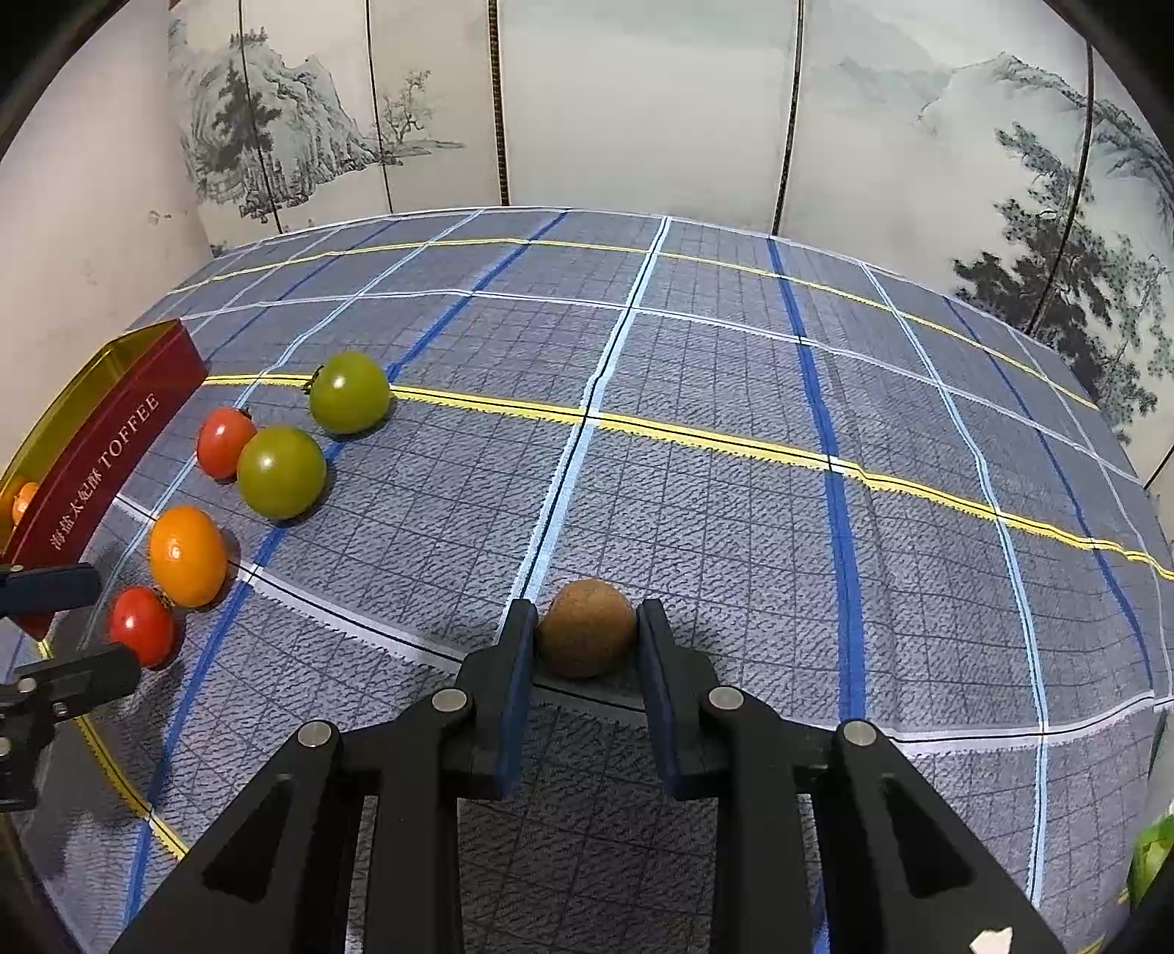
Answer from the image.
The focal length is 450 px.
Turn this photo 90° to the right: does the brown round fruit located at (585, 634) end up above or below the orange tomato located at (202, 561)?
below
If a flashlight at the brown round fruit located at (585, 634) were aimed straight at the orange tomato located at (202, 561), which way across the photo would its beam point, left or right?
left
With one ping from a sonar on the camera, would it pick up the echo off the red tomato located at (226, 428) after the one off the brown round fruit located at (585, 634)?
yes
Relative to the red tomato located at (226, 428), is steering to the left a move toward or away from it?
toward
Which half, bottom or top, does the red tomato located at (226, 428) occupy after the frame is given a three-quarter turn clockwise?
bottom
